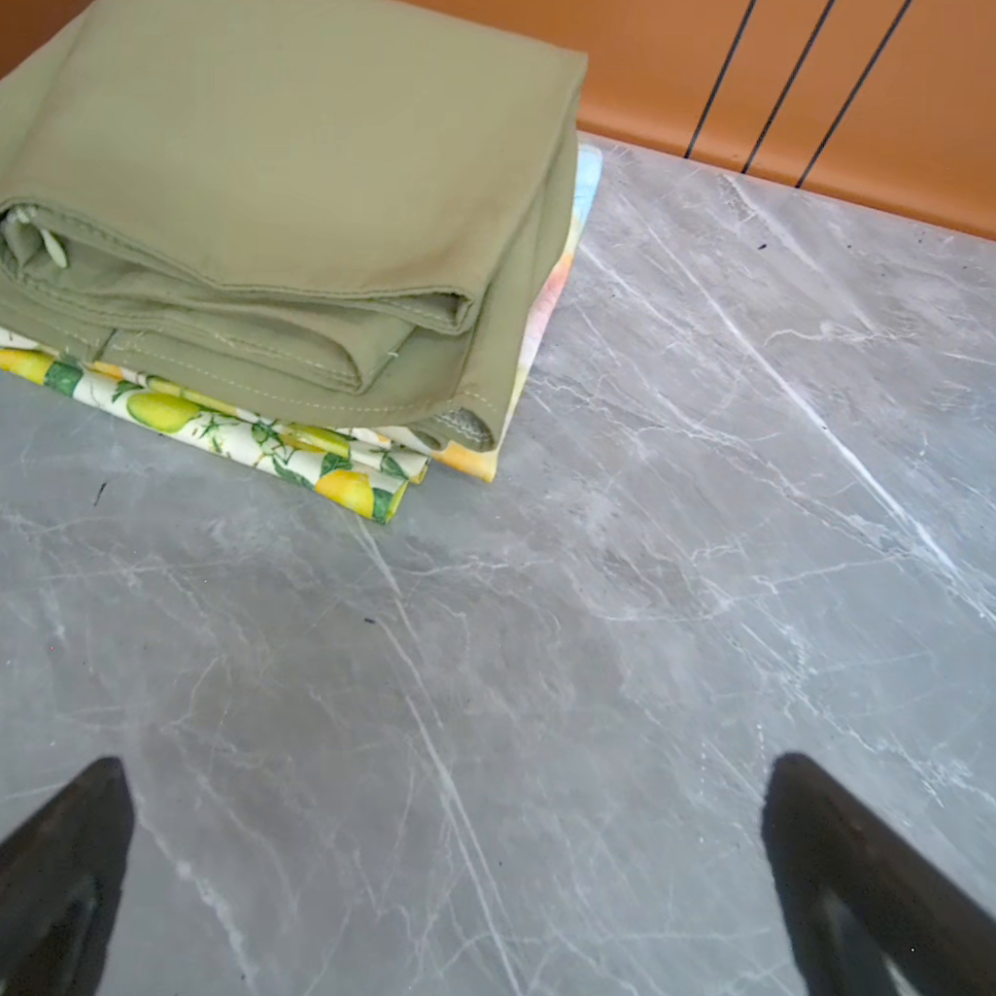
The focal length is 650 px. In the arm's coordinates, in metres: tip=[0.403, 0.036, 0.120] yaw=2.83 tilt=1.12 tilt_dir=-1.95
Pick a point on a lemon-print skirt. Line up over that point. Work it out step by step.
Lemon-print skirt: at (188, 416)
Going straight down, the gripper lands at: (403, 866)
Offset right in the picture ≈ -0.084 m
Offset up in the picture ≈ 0.125 m
Picture right, in the arm's axes = (cos(yaw), sin(yaw)) = (cos(2.83), sin(2.83)) = (-0.952, 0.307)
Picture up, in the arm's axes = (-sin(yaw), cos(yaw)) = (-0.307, -0.952)
Move = offset right × picture right + offset up × picture up = -0.084 × (-0.952, 0.307) + 0.125 × (-0.307, -0.952) = (0.042, -0.145) m
Goal = tip + move = (0.403, 0.036) + (0.042, -0.145) = (0.445, -0.109) m
Length of the move = √(0.042² + (-0.145)²) = 0.151 m
Lined up to begin with (within 0.02 m)? 0.151 ≥ 0.02, so no
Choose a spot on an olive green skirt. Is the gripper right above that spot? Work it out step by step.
Olive green skirt: at (272, 181)
Going straight down, the gripper lands at: (403, 866)
Offset right in the picture ≈ -0.060 m
Offset up in the picture ≈ 0.186 m
Picture right, in the arm's axes = (cos(yaw), sin(yaw)) = (cos(2.83), sin(2.83)) = (-0.952, 0.307)
Picture up, in the arm's axes = (-sin(yaw), cos(yaw)) = (-0.307, -0.952)
Move = offset right × picture right + offset up × picture up = -0.060 × (-0.952, 0.307) + 0.186 × (-0.307, -0.952) = (0.000, -0.195) m
Goal = tip + move = (0.403, 0.036) + (0.000, -0.195) = (0.403, -0.159) m
Length of the move = √(0.000² + (-0.195)²) = 0.195 m
Lined up (within 0.02 m)? 0.195 ≥ 0.02, so no
